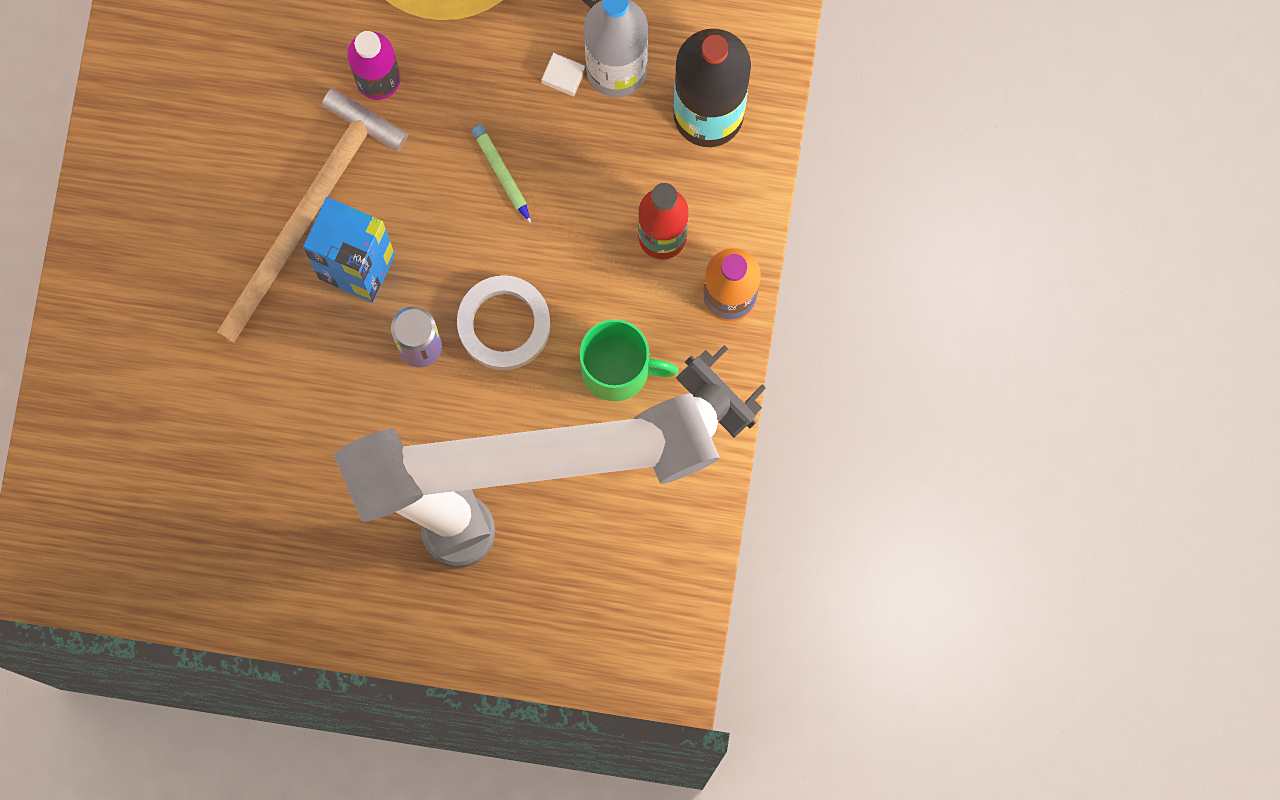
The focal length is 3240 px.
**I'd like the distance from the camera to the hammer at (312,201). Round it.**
approx. 4.0 m

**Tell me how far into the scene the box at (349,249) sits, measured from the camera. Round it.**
approx. 3.8 m

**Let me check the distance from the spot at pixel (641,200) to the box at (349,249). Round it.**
approx. 0.4 m

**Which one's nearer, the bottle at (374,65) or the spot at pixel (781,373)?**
the bottle at (374,65)

